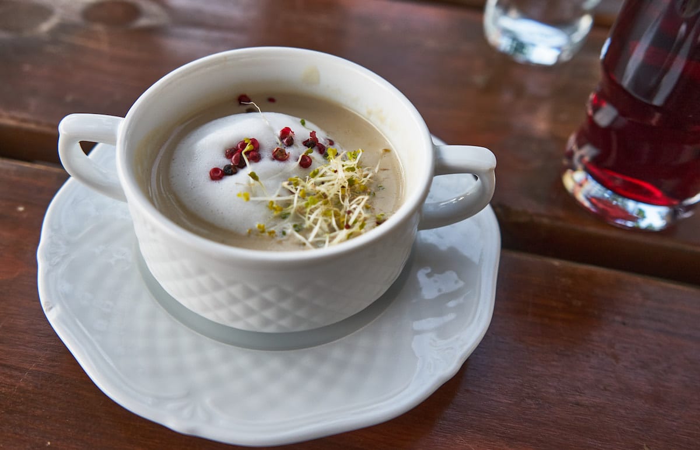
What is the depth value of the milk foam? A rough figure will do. It's about 33 centimetres away.
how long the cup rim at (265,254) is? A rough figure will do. About 10 centimetres.
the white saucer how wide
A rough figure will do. roughly 15 centimetres
